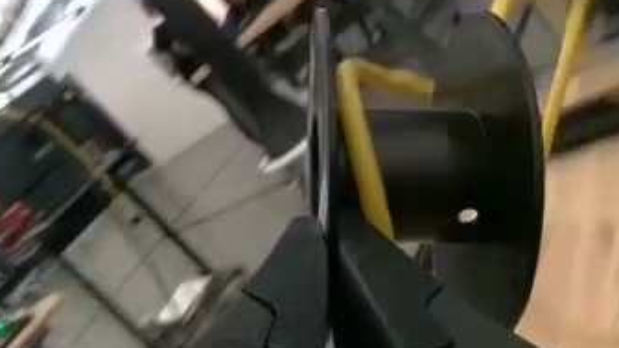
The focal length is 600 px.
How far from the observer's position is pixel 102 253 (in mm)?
2930

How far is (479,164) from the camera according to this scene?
0.438ft

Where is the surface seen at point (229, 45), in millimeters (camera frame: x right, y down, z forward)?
(-274, -437, 1984)

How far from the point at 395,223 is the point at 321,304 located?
6.5 cm

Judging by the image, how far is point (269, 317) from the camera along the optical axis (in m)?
0.067

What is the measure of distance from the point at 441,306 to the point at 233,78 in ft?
6.522

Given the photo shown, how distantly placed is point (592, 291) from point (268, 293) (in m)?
0.555

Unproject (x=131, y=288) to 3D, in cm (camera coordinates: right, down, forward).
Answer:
(-90.1, 57.3, 300.1)

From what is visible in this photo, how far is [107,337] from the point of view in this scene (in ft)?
10.305

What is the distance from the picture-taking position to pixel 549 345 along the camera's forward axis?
1.770 ft

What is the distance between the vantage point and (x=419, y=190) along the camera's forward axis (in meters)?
0.132

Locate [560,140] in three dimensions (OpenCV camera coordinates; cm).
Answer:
(31.1, -4.2, 75.9)

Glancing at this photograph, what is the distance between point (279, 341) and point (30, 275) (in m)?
2.775

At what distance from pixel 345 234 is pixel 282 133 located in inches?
78.32

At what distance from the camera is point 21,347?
203.5cm

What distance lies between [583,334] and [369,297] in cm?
51.8

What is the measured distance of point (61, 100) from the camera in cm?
255.4

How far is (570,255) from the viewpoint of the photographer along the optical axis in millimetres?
609
